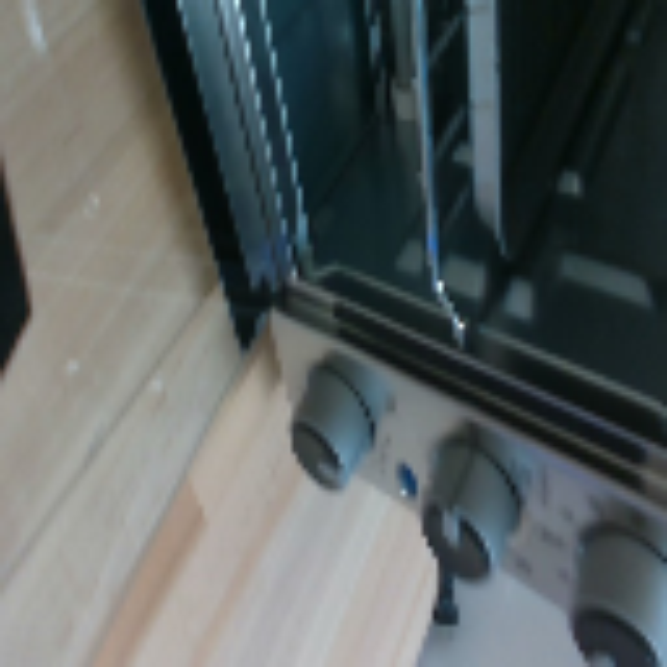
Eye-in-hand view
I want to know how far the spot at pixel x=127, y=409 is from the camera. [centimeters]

25.7 cm.

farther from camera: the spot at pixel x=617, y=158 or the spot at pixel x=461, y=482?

The spot at pixel x=617, y=158.

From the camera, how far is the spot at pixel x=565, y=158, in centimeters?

28.0 cm.

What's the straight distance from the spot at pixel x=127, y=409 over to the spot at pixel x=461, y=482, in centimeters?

13.2 cm.

